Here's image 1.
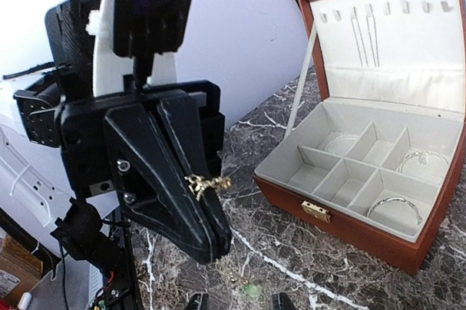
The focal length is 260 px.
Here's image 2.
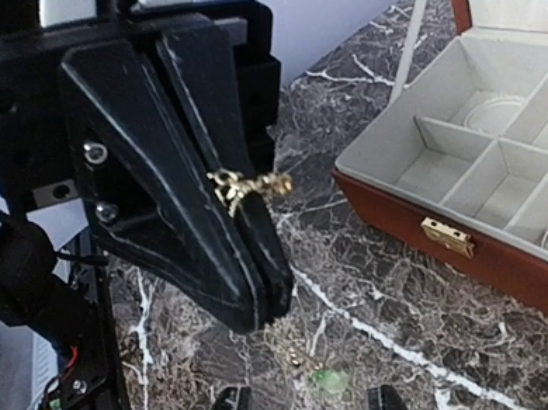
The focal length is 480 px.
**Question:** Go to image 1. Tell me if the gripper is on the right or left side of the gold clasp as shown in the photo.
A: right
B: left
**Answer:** B

